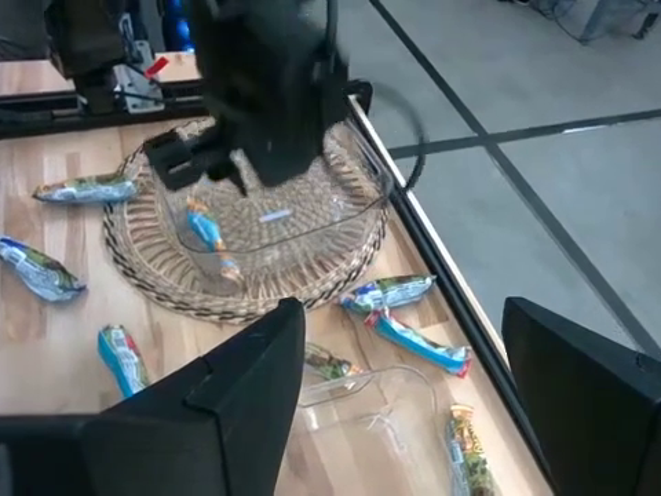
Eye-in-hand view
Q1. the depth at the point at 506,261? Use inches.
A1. 68.0 in.

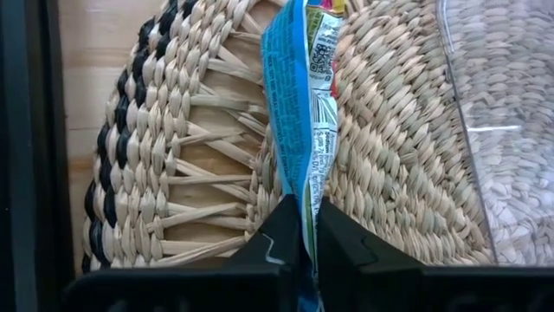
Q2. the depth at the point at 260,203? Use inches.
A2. 4.6 in.

